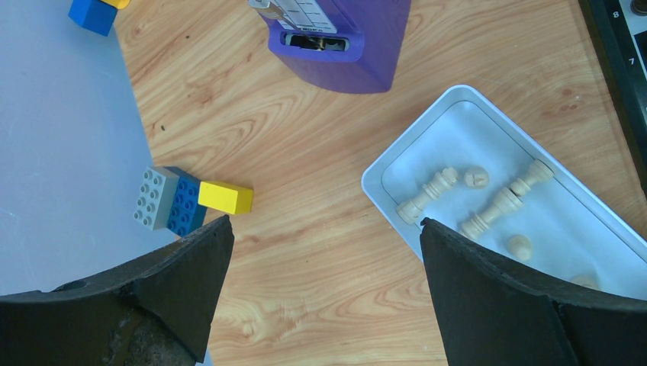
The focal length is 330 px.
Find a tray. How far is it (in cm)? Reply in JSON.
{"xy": [464, 135], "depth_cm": 26.0}
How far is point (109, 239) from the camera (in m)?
0.35
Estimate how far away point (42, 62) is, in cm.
36.0
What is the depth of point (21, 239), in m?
0.30
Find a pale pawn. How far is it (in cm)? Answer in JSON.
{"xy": [477, 177], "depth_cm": 25.2}
